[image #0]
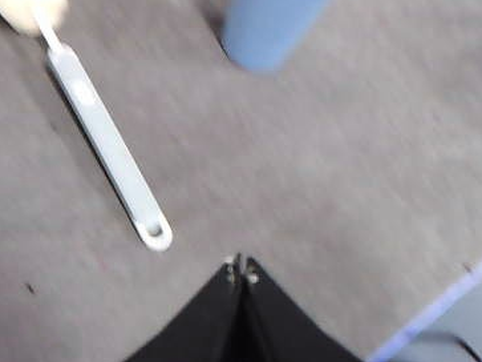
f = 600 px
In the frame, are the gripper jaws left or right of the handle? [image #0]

Right

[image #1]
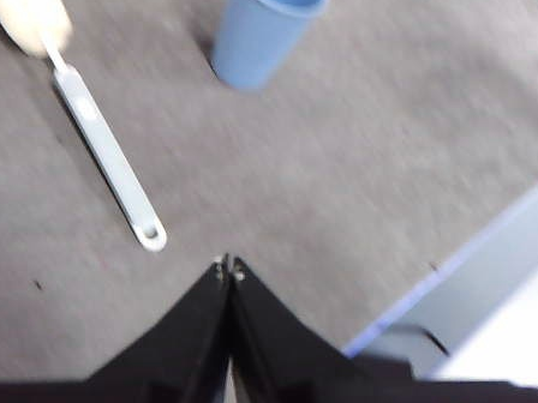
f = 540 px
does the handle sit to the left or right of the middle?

Left

